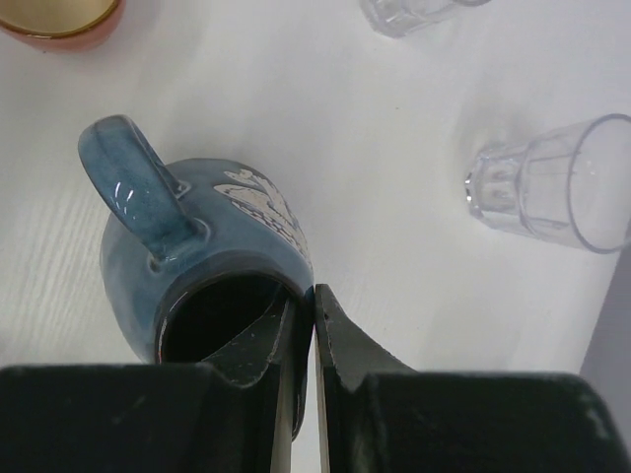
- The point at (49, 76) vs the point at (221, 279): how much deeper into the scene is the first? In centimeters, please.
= 8.2
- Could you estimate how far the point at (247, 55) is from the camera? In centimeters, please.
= 23.0
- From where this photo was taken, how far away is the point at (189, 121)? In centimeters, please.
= 22.2
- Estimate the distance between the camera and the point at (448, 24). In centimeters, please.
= 28.1
